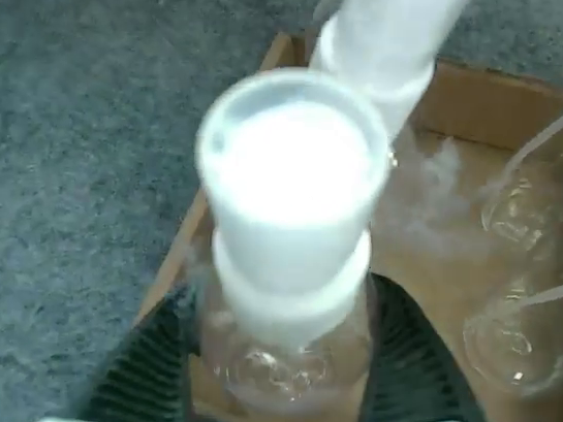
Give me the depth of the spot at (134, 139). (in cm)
~23.2 cm
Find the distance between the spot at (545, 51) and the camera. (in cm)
~24.1 cm
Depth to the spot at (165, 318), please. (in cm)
~10.3 cm
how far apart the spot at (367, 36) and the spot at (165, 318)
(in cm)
~7.1 cm
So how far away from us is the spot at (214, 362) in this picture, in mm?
~99 mm
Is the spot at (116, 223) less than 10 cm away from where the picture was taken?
No
